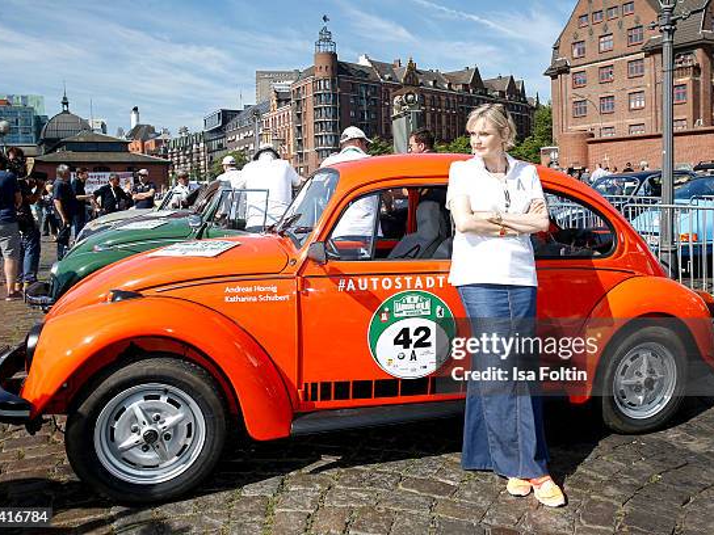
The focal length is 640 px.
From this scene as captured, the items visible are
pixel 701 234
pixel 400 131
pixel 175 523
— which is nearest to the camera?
pixel 175 523

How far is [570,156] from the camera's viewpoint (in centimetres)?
4806

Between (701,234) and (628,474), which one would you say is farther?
(701,234)

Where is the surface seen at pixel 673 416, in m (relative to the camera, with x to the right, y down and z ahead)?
(2.32, 1.09, 4.69)

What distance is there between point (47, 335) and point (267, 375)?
3.95 ft

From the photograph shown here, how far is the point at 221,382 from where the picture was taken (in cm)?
361

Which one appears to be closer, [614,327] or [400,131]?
[614,327]

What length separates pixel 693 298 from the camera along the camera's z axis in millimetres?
4445

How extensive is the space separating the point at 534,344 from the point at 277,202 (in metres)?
4.49

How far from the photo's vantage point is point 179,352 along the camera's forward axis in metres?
3.54

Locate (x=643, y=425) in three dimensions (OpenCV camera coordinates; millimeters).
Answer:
(1978, 1091, 4413)

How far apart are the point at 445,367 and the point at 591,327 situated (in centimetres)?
103

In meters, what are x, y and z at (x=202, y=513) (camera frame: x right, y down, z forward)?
(-0.82, 1.31, 3.44)

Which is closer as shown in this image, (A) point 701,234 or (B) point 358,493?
(B) point 358,493

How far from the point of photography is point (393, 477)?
3.84 metres

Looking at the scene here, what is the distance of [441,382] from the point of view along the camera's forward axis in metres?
3.97

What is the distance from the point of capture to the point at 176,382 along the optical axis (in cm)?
348

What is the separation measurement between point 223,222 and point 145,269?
3560 millimetres

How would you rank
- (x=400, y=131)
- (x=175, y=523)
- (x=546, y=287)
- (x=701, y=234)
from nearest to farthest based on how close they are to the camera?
(x=175, y=523)
(x=546, y=287)
(x=701, y=234)
(x=400, y=131)

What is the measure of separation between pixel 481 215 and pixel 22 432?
3675mm

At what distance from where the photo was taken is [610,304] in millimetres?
4178

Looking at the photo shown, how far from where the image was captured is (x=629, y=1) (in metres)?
60.0

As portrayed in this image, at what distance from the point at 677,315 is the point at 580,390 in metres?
0.86
